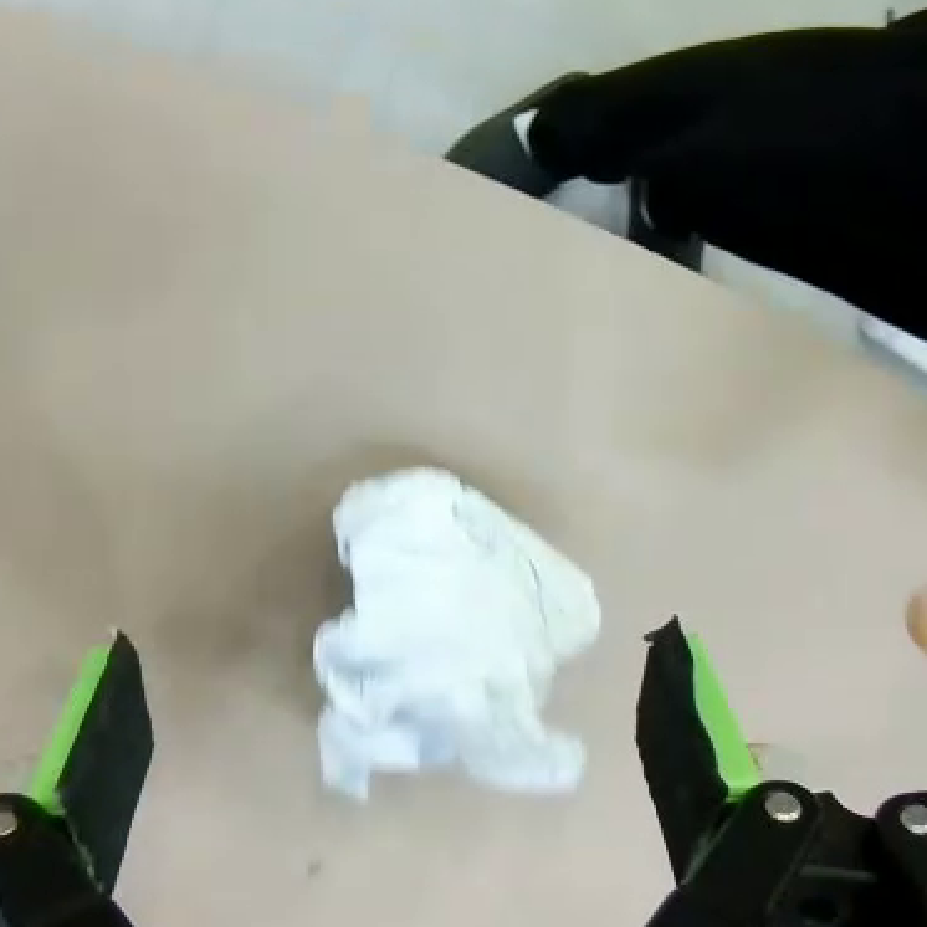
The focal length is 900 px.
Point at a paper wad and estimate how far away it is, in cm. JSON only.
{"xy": [453, 667], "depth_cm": 13.9}
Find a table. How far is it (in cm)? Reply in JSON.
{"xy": [85, 438], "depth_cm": 15.2}
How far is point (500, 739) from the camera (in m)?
0.139
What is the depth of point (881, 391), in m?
0.195
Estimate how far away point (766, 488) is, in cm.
19.2
